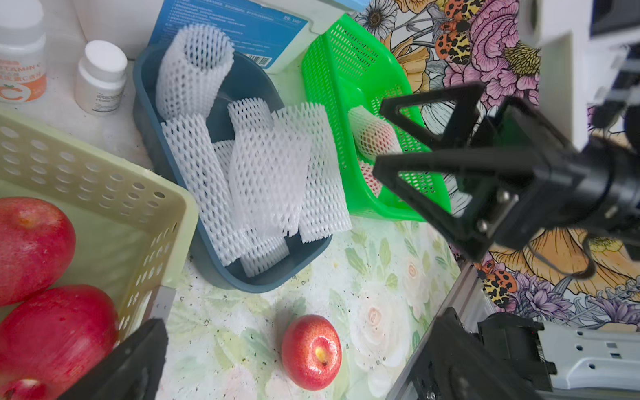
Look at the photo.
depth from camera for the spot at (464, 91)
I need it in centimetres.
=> About 23.4 cm
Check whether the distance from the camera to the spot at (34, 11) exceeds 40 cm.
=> No
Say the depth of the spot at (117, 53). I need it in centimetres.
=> About 21.7 cm
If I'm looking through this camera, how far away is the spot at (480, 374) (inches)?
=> About 3.1 in
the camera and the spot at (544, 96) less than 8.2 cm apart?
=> No
